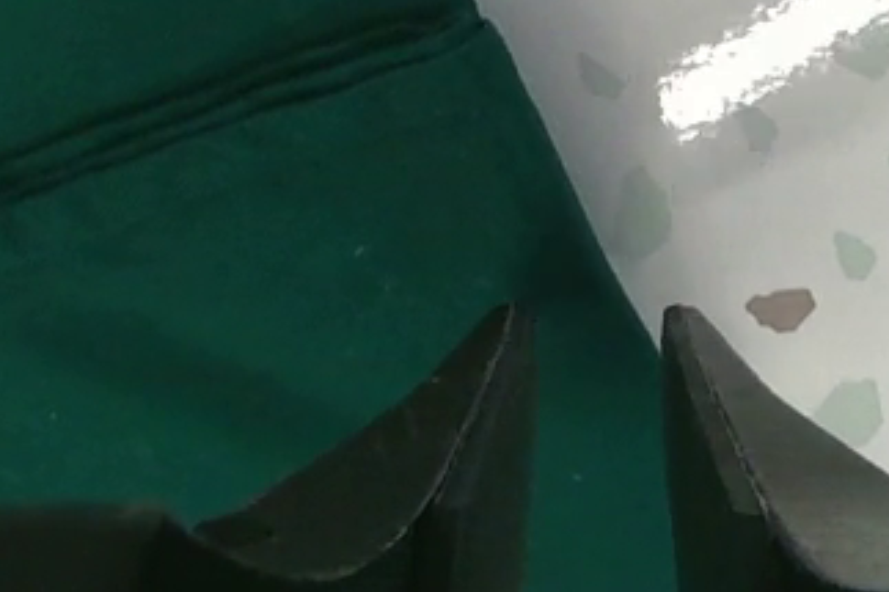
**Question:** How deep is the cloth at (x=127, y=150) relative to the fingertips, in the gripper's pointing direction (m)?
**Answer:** 0.020

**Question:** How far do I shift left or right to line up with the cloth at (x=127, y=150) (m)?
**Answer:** left: 0.066

